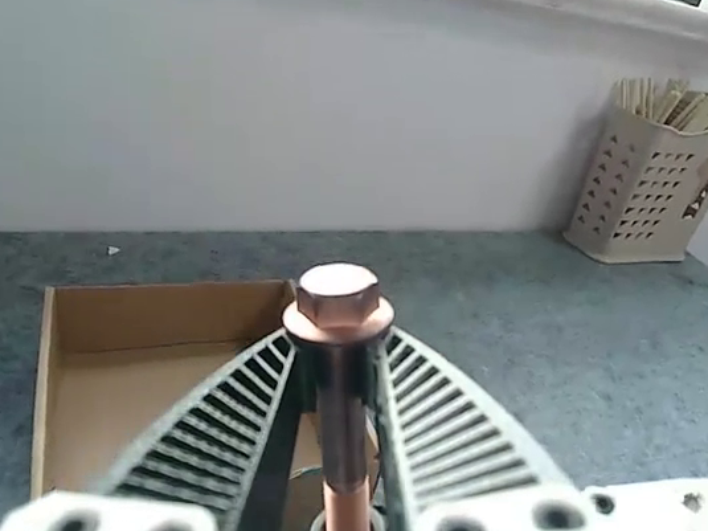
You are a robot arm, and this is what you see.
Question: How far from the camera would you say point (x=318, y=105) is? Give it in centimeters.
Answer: It's 50.4 centimeters away.

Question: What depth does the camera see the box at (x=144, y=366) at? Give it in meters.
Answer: That's 0.369 meters.

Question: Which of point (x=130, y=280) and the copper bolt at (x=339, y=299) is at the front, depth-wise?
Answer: That would be the copper bolt at (x=339, y=299).

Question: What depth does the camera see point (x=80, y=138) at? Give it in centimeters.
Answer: 44.2 centimeters.

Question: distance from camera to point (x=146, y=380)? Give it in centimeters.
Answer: Point (x=146, y=380) sits about 35.9 centimeters away.

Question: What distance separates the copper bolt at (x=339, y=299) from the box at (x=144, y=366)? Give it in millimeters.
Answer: roughly 286 millimeters

